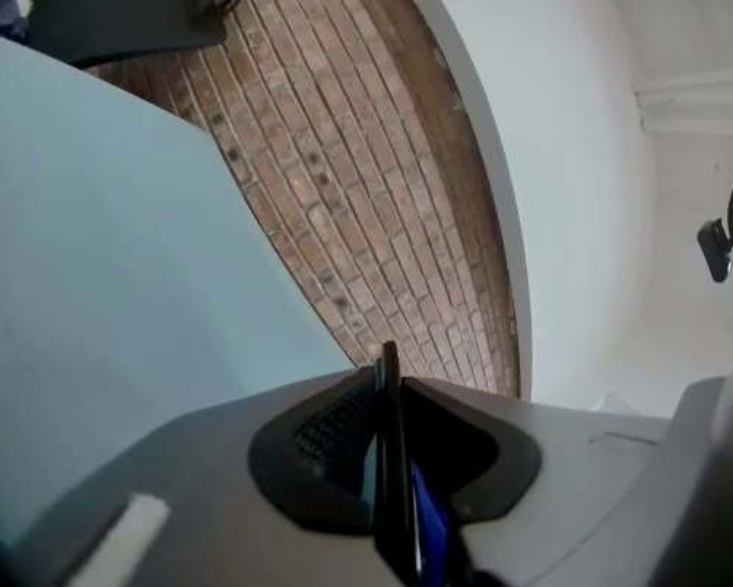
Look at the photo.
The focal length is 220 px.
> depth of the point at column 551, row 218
About 55.6 centimeters.
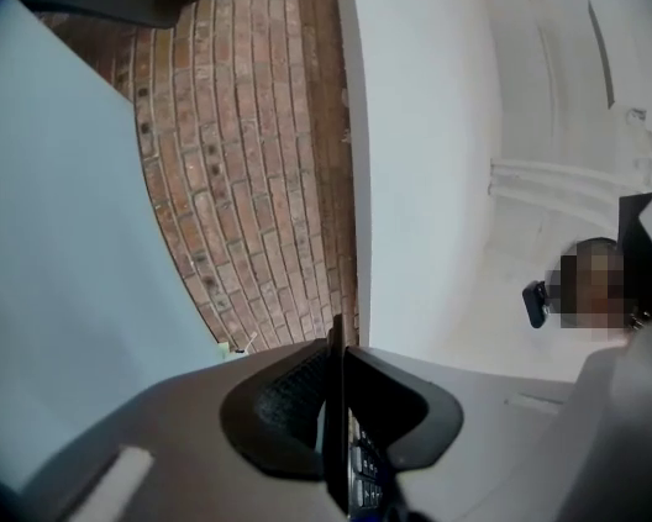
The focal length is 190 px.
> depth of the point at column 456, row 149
About 77.6 centimeters.
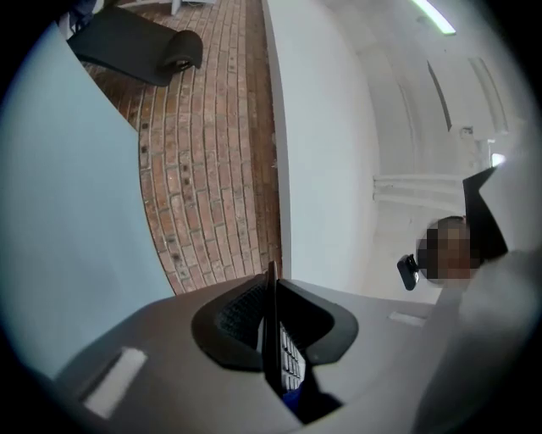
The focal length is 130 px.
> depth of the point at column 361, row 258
About 141.5 centimeters.
